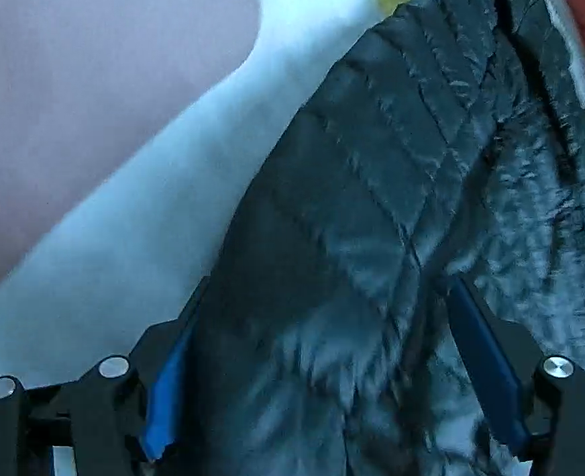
Prompt: So how far away from us is the point at (486, 20) in this picture? Answer in mm. Answer in a sentence.
Response: The camera is 255 millimetres from the point at (486, 20).

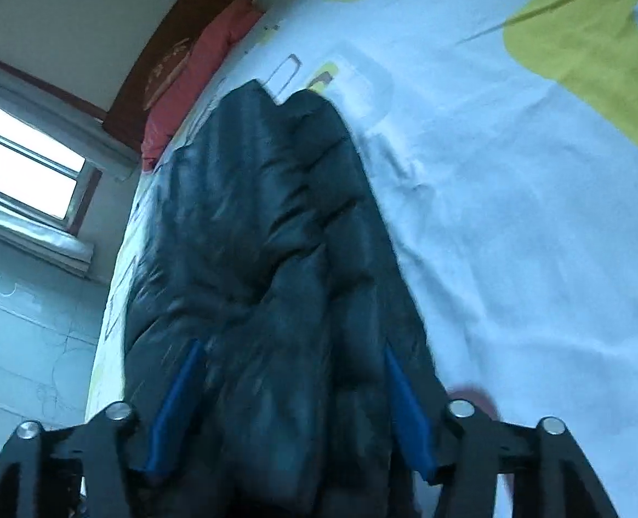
Prompt: So how far away from us is the point at (489, 294) in this picture? Answer in mm. Answer in a sentence.
Response: The camera is 143 millimetres from the point at (489, 294).

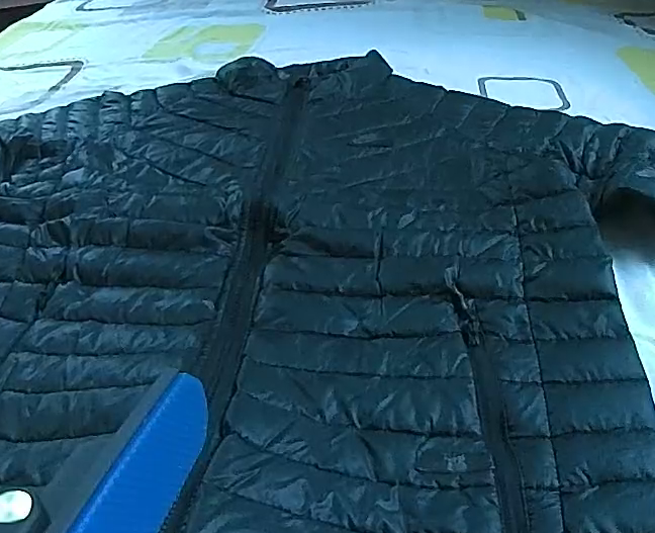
Prompt: So how far away from us is the point at (365, 226) in this picture? Answer in mm. Answer in a sentence.
Response: The camera is 452 millimetres from the point at (365, 226).

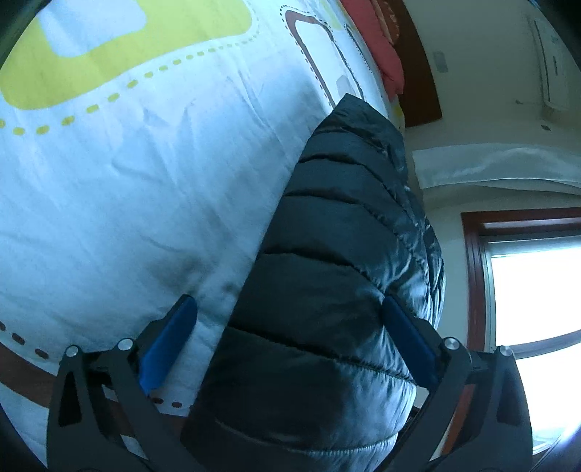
Prompt: So how far away from us is the point at (131, 153) in this picture? Answer in mm. Answer in a sentence.
Response: The camera is 80 millimetres from the point at (131, 153).

